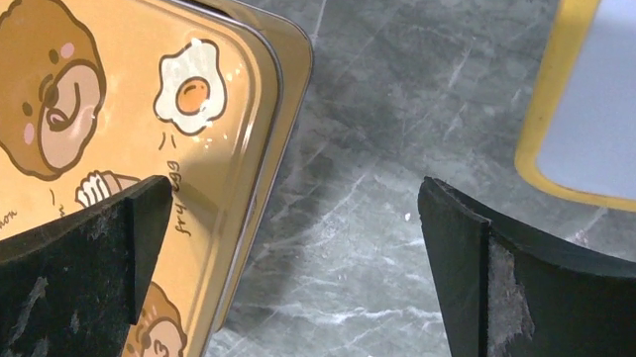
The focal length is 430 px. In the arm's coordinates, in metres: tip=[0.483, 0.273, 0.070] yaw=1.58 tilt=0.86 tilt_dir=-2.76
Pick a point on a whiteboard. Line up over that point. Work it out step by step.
Whiteboard: at (631, 147)
Going straight down, the gripper lands at: (345, 164)
Offset right in the image ~ 0.097 m
Offset up in the image ~ 0.017 m
Image right, in the arm's axes = (cos(yaw), sin(yaw)) = (cos(1.58), sin(1.58)) = (-0.009, 1.000)
Image up, in the arm's axes = (-sin(yaw), cos(yaw)) = (-1.000, -0.009)
Move = offset right * image right + offset up * image up = 0.097 * (-0.009, 1.000) + 0.017 * (-1.000, -0.009) = (-0.018, 0.097) m
Goal = tip + move = (0.483, 0.273) + (-0.018, 0.097) = (0.465, 0.370) m
Length of the move = sqrt((-0.018)**2 + 0.097**2) = 0.099 m
Lined up before the move (within 0.02 m)? 0.099 >= 0.02, so no
